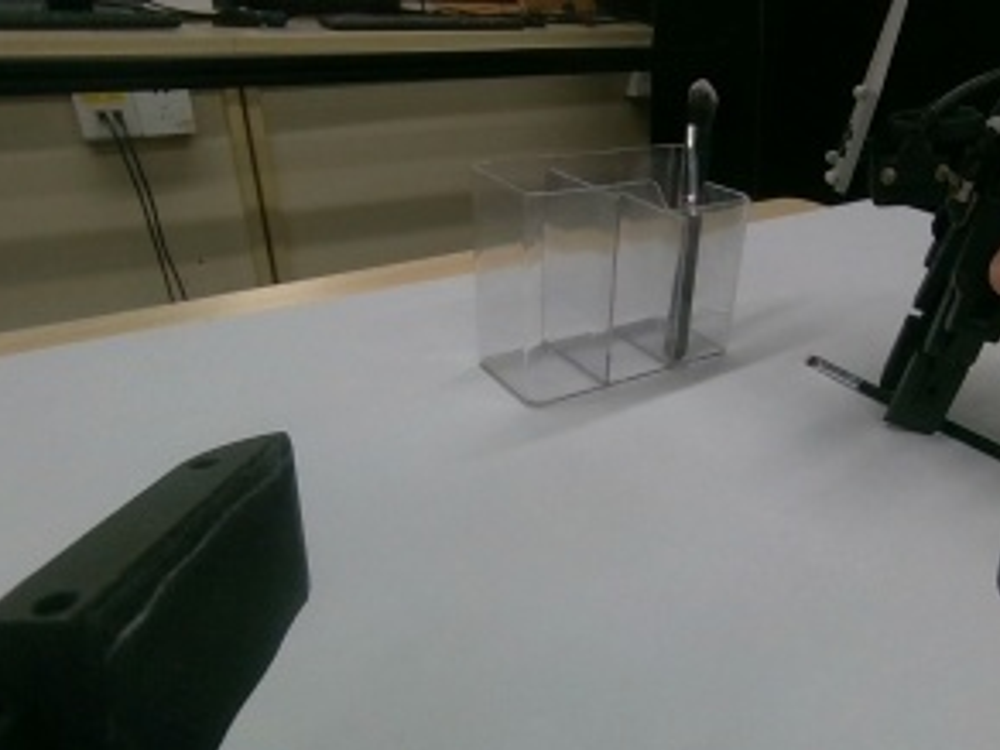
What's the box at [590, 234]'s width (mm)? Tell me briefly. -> 132mm, roughly.
